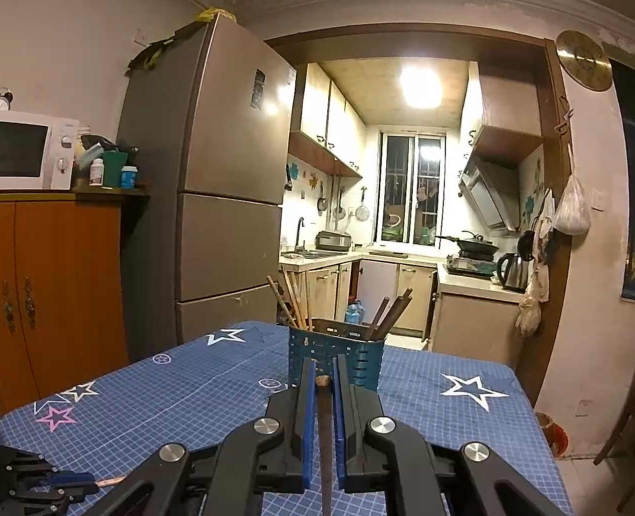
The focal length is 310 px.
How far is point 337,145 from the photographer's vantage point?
2.58 m

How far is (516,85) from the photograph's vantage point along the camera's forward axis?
4.134 feet

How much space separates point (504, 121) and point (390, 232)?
2.30 metres

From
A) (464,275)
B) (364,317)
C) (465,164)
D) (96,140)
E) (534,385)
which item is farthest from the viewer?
(364,317)

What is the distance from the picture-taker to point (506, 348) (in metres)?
1.38

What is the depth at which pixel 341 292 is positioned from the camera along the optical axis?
2.58 m

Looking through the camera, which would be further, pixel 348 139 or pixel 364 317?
pixel 364 317

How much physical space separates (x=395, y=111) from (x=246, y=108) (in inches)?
94.19

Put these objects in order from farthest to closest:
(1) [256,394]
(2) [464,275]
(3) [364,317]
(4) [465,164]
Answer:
(3) [364,317] > (4) [465,164] > (2) [464,275] > (1) [256,394]

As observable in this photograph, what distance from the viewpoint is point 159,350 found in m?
0.98

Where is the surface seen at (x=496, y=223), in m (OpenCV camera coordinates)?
(1.438, -0.301, 2.192)

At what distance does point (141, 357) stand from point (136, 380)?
2.329 feet

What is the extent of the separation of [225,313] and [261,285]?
0.806ft

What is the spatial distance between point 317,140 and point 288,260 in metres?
0.94

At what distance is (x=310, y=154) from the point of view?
2.58 meters

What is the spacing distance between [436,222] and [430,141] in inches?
38.67

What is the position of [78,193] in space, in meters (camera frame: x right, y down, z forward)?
(-0.741, -0.218, 0.736)

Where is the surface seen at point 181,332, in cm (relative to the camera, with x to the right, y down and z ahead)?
(-44.3, 23.5, 91.6)

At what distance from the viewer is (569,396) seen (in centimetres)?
99.3

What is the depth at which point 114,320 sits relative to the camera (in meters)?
0.91

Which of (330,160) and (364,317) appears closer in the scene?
(330,160)

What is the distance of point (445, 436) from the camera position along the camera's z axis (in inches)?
14.96

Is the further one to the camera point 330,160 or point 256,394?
point 330,160
